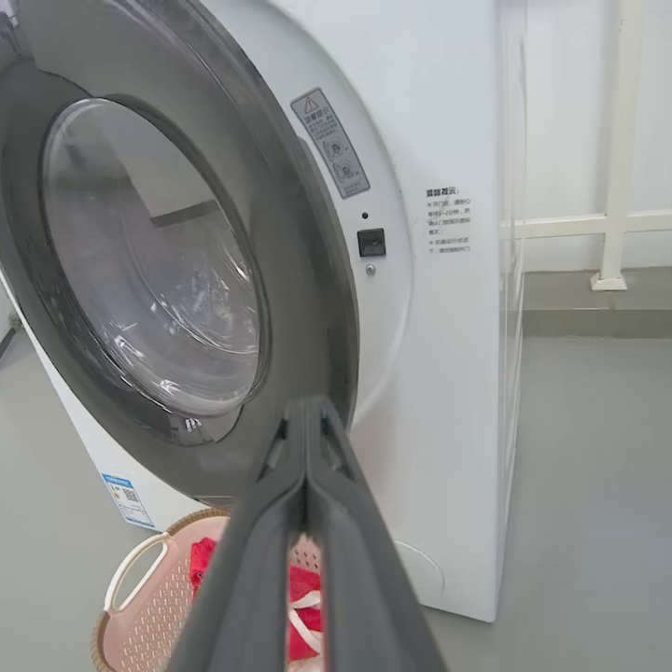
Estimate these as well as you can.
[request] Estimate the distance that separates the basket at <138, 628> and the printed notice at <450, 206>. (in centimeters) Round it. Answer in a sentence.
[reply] Between the basket at <138, 628> and the printed notice at <450, 206>, the distance is 54 centimeters.
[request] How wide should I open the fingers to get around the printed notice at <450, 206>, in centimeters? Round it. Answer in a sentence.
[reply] In reality, the printed notice at <450, 206> is 3 centimeters wide.
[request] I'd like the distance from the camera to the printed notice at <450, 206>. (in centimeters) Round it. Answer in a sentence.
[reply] Along the camera's viewing axis, the printed notice at <450, 206> is 32 centimeters out.
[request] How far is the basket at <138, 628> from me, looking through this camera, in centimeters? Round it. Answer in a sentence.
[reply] The basket at <138, 628> has a depth from the camera of 51 centimeters.
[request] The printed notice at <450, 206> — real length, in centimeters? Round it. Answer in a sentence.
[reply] The estimated length of the printed notice at <450, 206> is 5 centimeters.
